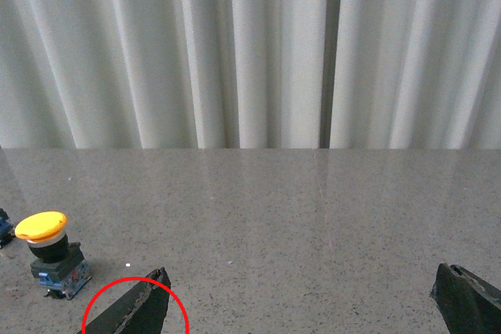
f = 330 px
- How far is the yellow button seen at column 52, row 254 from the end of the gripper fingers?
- About 26.9 centimeters.
